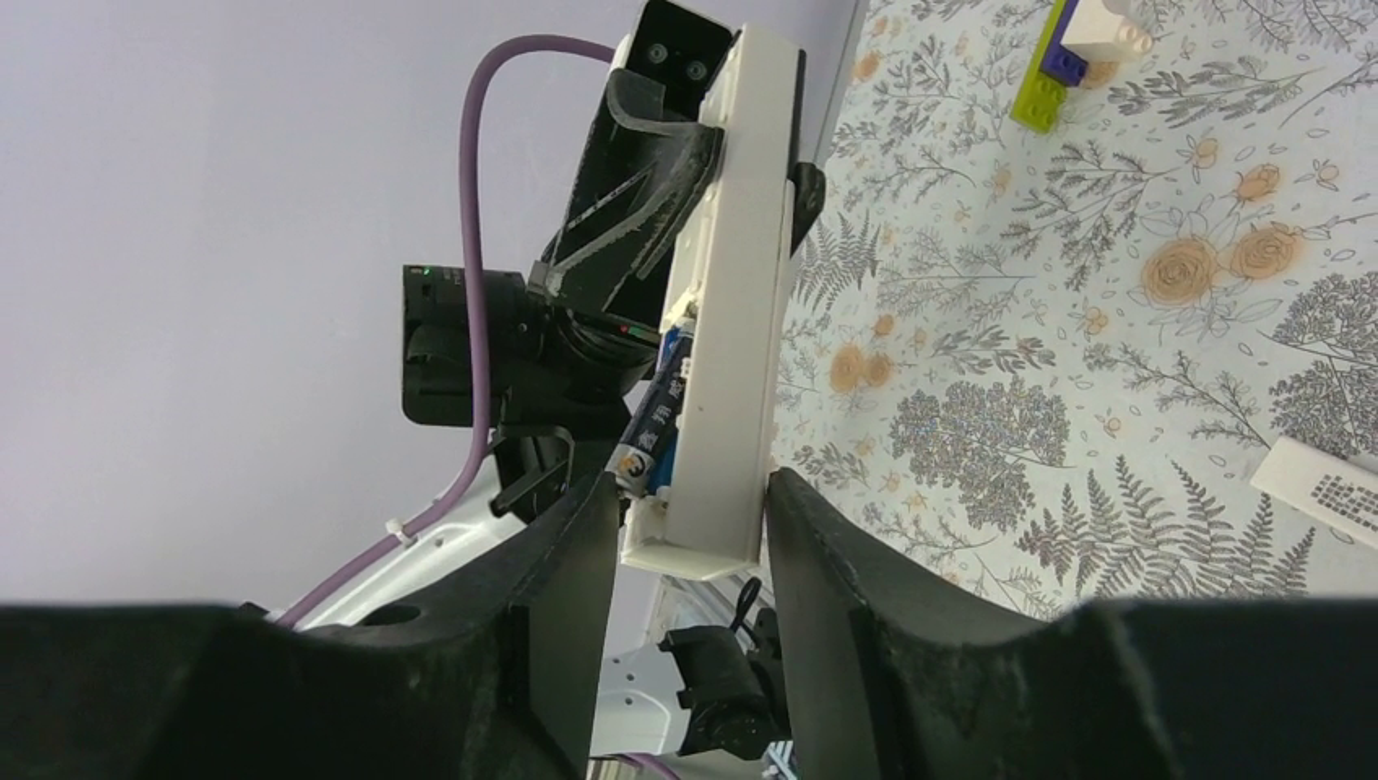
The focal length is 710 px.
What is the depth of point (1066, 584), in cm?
42.3
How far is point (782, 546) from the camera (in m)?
0.125
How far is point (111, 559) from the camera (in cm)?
61.0
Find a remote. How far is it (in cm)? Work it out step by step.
Pixel: (1304, 475)
Edge pixels: (1312, 517), (1340, 459)
Span in the image = sqrt((1340 - 1312)^2 + (517 - 459)^2) = 64 px
Real span: about 2.9 cm
Distance = focal length * real span / span in the image = 710 * 2.9 / 64 = 32.2 cm
